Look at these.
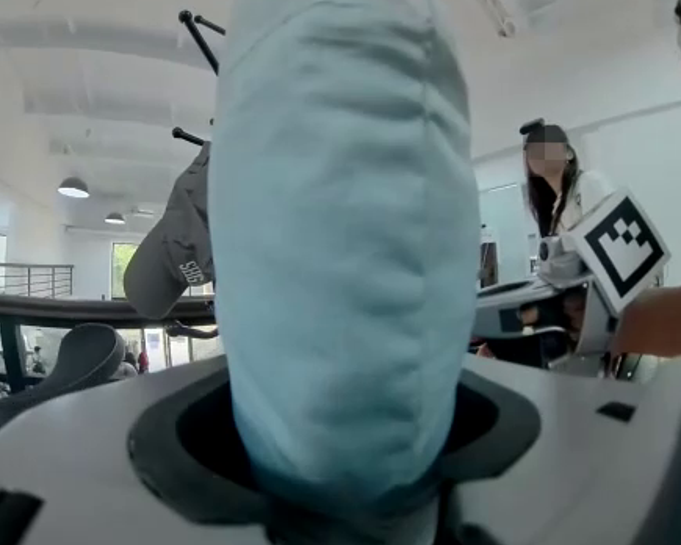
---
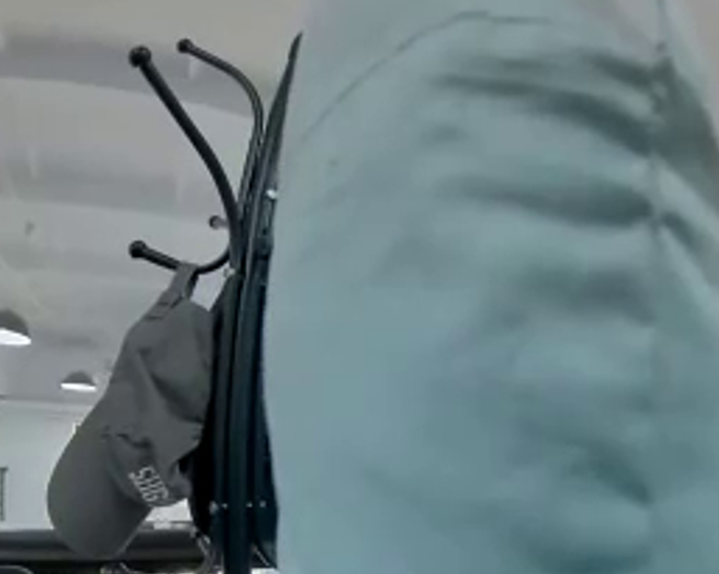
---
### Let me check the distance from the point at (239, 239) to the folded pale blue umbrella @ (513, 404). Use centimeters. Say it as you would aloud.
forty-eight centimetres

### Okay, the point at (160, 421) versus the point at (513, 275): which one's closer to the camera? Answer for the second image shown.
the point at (513, 275)

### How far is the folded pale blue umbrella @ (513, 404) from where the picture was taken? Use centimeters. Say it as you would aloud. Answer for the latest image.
five centimetres

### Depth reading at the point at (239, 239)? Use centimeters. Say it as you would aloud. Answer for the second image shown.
fifty centimetres

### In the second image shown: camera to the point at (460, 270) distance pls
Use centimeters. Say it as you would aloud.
five centimetres

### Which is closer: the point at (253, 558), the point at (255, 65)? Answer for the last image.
the point at (253, 558)

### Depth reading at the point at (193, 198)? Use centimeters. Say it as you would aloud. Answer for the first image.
thirty centimetres

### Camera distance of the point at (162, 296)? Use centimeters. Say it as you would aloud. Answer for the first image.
thirty-one centimetres

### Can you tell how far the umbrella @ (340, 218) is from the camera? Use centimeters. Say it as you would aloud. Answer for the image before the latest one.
five centimetres

